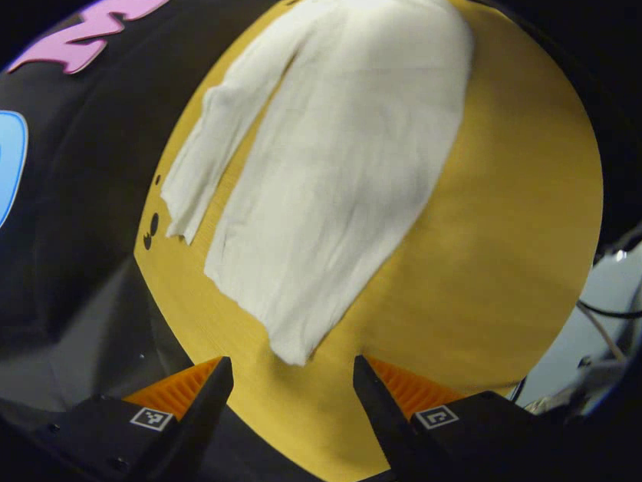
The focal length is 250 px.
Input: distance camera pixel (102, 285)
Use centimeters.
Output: About 46.6 cm.
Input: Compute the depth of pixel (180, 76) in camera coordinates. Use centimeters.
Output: About 41.2 cm.
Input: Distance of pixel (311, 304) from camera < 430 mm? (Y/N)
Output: Y.
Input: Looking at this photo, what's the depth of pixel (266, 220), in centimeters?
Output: About 24.1 cm.
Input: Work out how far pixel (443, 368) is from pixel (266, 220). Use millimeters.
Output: About 215 mm.
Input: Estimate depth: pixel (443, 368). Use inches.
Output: About 5.2 in.
